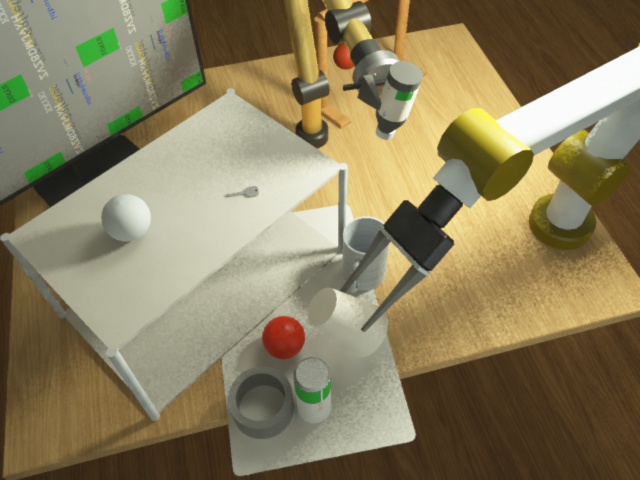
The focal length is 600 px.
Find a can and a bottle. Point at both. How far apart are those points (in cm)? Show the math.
Can: pixel (313, 389), depth ≈ 83.3 cm
Bottle: pixel (397, 97), depth ≈ 86.7 cm
Gap across the image ≈ 43.1 cm
Depth gap = 86.7 - 83.3 = 3.4 cm
Straight-line distance = sqrt(gap across the image^2 + depth gap^2) = sqrt(43.1^2 + 3.4^2) = 43.2 cm
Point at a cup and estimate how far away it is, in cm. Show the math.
Pixel: (347, 321)
Edge pixels: (316, 294), (381, 342)
Size in the image = sqrt((381 - 316)^2 + (342 - 294)^2) = 81 px
Physical size ≈ 12.1 cm
Distance from the camera = focal length * physical size / size in the image = 600 * 12.1 / 81 = 89.6 cm
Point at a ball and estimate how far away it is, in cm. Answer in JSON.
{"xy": [342, 57], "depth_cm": 128.8}
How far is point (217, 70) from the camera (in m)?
1.462
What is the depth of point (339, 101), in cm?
138.8
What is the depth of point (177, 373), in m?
0.986
